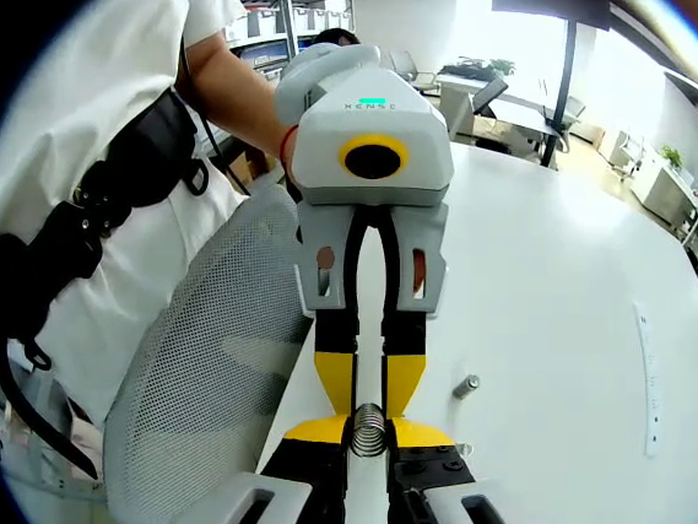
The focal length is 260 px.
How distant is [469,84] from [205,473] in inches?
92.14

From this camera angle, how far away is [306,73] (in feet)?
0.31

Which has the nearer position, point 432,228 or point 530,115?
point 432,228

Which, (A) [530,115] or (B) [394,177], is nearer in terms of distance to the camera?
(B) [394,177]

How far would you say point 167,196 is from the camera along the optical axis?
0.540 ft

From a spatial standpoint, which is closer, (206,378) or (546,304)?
(206,378)

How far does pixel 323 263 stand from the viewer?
137 mm

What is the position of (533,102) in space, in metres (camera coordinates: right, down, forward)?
(1.293, -1.229, 1.277)

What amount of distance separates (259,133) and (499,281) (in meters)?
0.36

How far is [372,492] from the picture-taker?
0.612 feet

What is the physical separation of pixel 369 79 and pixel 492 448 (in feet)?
1.09

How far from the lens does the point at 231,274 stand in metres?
0.28

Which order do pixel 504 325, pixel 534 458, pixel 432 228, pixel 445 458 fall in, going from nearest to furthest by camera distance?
pixel 445 458 < pixel 432 228 < pixel 534 458 < pixel 504 325

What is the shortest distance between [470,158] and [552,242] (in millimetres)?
307

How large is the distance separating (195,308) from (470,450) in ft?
1.00

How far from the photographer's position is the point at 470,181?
50.7 cm

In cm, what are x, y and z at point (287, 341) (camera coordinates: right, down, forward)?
(-8.1, 10.3, 32.3)

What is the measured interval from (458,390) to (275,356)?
0.738ft

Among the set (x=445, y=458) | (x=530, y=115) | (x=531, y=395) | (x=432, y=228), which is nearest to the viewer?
(x=445, y=458)

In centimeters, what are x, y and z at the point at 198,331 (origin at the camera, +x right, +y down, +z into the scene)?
(-16.4, 7.0, 24.1)

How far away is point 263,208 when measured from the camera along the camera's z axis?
11.99 inches

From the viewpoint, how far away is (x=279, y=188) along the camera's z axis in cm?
31.9

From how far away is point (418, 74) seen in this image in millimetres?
2701
